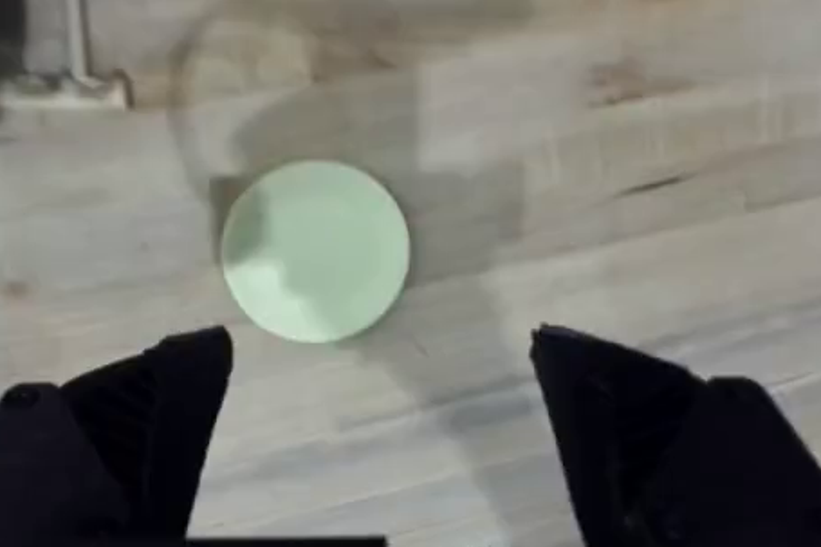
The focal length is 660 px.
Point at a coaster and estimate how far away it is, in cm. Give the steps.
Location: (314, 242)
Edge pixels: (232, 293), (399, 210)
Span in pixels = sqrt((399 - 232)^2 + (293 - 210)^2) = 186 px
Physical span: about 11.4 cm
Distance = focal length * physical span / span in pixels = 660 * 11.4 / 186 = 40.5 cm
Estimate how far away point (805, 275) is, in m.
0.48
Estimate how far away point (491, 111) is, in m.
0.41
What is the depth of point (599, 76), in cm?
41.5
